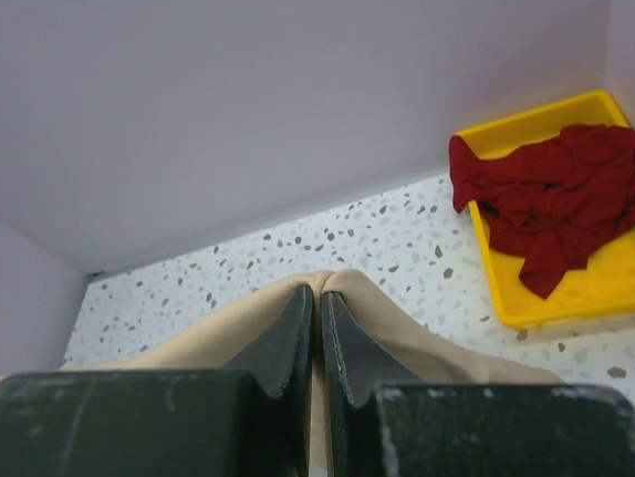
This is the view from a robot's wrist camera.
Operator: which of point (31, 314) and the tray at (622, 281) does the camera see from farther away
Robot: Point (31, 314)
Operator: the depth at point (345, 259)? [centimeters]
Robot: 79 centimetres
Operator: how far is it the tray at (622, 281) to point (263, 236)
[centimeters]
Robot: 62 centimetres
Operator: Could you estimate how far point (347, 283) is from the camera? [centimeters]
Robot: 15 centimetres
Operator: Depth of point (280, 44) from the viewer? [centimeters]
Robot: 64 centimetres
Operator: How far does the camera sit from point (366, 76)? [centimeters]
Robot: 69 centimetres
